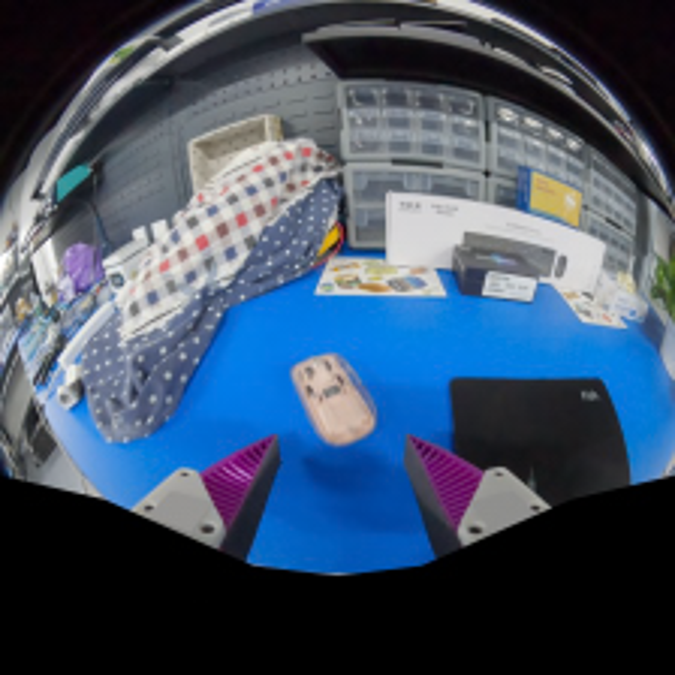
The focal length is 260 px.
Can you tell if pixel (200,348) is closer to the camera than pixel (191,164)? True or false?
true

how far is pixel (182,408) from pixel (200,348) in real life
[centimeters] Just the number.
8.5

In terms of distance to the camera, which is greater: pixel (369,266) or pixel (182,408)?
pixel (369,266)

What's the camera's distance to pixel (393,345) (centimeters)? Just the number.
31.8

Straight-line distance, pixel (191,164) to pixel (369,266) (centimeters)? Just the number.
57.0

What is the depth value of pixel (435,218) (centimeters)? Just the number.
41.4

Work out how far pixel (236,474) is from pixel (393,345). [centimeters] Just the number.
25.0

